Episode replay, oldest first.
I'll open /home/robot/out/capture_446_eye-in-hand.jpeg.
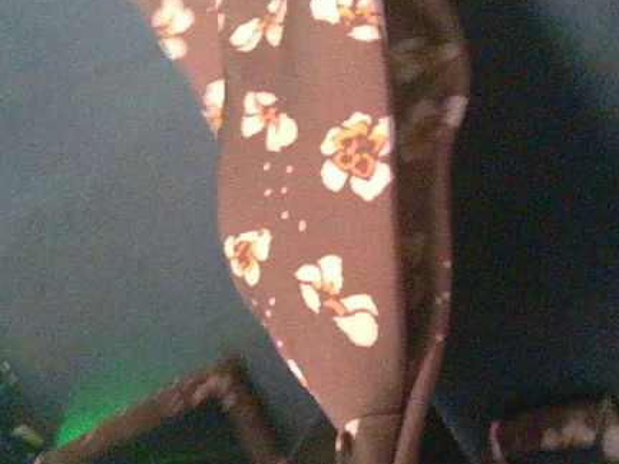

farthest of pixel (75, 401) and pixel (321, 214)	pixel (75, 401)
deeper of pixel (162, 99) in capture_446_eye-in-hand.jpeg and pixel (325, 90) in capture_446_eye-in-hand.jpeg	pixel (162, 99) in capture_446_eye-in-hand.jpeg
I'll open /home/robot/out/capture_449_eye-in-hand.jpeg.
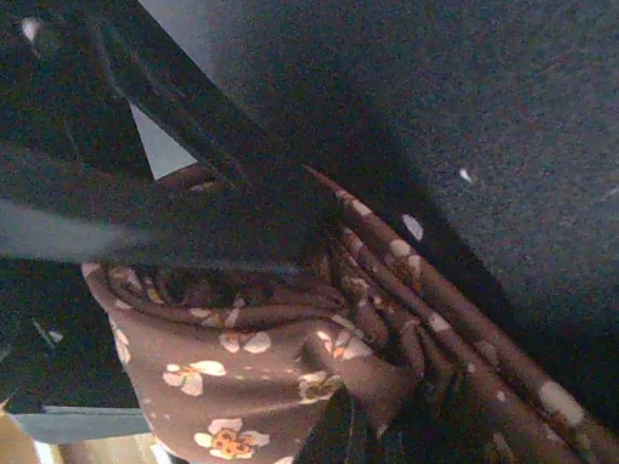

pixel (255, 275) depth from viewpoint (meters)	0.10
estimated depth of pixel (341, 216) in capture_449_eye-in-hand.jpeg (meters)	0.10
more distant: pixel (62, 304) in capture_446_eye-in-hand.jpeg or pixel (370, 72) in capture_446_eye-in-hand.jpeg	pixel (62, 304) in capture_446_eye-in-hand.jpeg
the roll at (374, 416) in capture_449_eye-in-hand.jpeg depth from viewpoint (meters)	0.08
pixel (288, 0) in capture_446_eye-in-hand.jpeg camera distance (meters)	0.08
